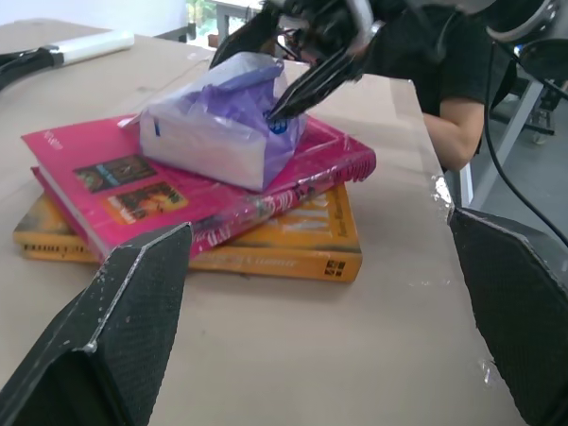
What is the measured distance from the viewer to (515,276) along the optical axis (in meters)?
0.07

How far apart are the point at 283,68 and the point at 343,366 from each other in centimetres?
21.8

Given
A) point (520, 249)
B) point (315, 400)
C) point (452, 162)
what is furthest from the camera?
point (452, 162)

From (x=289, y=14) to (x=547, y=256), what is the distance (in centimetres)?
27.9

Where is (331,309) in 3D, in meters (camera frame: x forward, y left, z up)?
(0.246, -0.031, -0.064)

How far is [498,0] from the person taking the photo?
0.28 m

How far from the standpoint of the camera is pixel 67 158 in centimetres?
26.5

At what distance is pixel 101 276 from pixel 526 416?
3.19 inches

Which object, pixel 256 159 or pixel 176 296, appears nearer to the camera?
pixel 176 296

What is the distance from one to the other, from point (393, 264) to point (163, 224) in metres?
0.17

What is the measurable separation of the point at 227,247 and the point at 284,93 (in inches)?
4.75

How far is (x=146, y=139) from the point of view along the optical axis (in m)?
0.26

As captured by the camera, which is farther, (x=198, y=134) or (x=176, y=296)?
(x=198, y=134)

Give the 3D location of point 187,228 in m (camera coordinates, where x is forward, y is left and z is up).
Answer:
(0.100, 0.026, -0.004)

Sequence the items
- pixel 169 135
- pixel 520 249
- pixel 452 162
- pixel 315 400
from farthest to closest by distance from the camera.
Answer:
pixel 452 162
pixel 169 135
pixel 315 400
pixel 520 249

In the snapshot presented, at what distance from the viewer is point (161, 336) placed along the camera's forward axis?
0.257 feet

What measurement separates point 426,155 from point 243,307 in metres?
0.32

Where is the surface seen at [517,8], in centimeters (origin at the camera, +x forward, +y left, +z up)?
(28.6, -18.3, 16.1)

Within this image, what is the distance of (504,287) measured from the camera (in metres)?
0.07

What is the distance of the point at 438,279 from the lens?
0.28 meters

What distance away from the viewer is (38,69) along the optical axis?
53.2 centimetres

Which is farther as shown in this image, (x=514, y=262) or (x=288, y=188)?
(x=288, y=188)

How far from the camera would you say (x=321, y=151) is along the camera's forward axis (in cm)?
30.2
